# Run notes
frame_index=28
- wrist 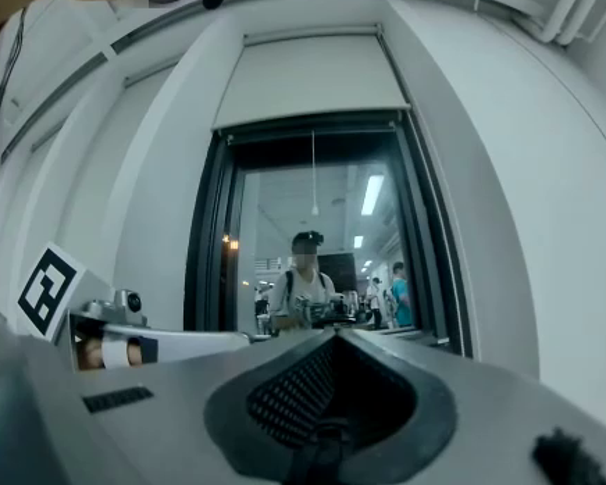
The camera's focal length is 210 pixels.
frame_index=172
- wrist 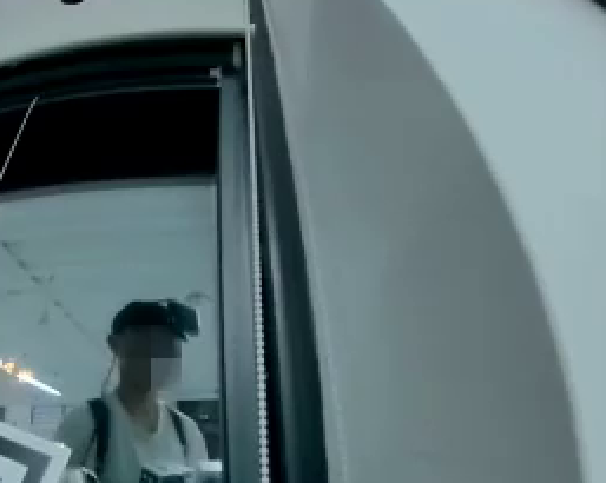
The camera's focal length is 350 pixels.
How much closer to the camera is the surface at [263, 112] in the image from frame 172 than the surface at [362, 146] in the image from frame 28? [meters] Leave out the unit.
0.247
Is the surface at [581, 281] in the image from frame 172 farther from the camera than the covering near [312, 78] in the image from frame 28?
No.
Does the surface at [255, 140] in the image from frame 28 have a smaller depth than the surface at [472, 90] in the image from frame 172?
No.
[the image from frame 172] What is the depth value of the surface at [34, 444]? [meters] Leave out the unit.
0.108
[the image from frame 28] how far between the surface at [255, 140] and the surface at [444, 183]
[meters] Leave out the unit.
0.665
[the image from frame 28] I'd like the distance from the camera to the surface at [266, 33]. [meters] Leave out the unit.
0.823
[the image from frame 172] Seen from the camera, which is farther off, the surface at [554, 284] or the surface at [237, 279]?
surface at [237, 279]
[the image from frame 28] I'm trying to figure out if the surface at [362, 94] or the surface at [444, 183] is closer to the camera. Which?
surface at [444, 183]
